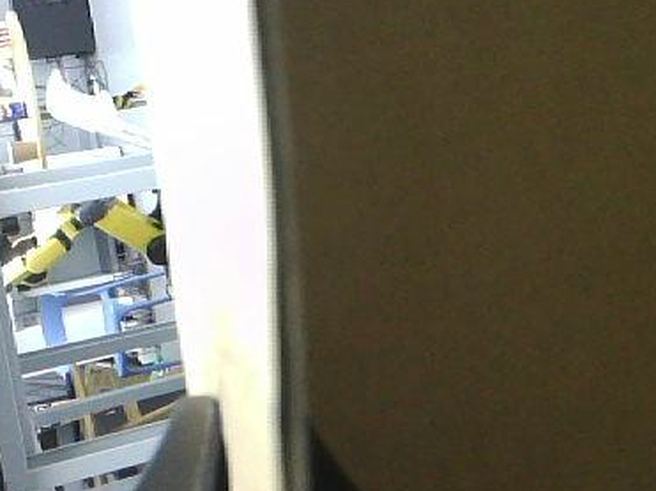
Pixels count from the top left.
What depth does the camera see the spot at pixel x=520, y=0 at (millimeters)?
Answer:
Around 91mm.
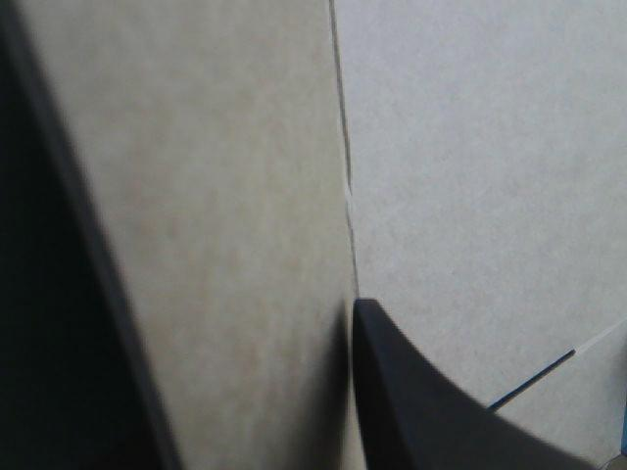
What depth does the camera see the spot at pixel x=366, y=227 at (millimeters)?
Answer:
Around 148mm.
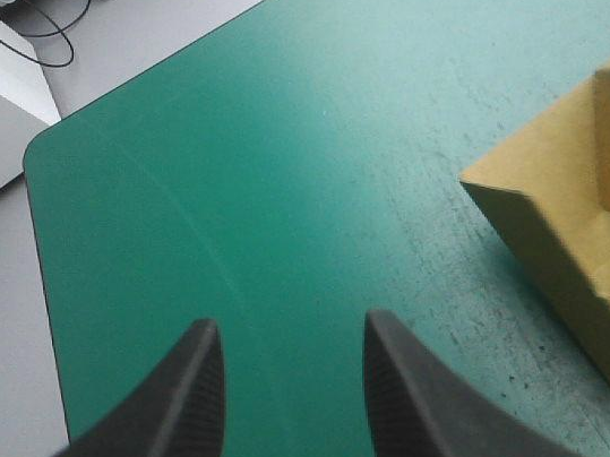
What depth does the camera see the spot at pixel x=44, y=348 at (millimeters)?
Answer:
Around 1493mm.
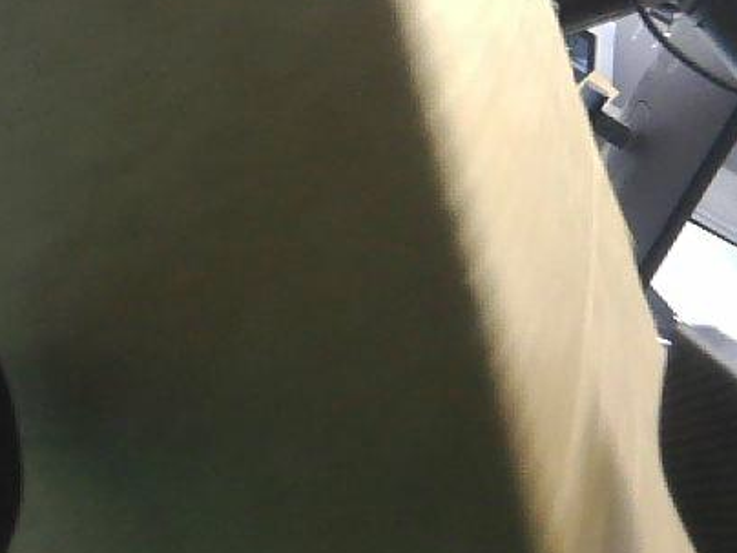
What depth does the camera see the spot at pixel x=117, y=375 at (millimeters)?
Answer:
Around 116mm.
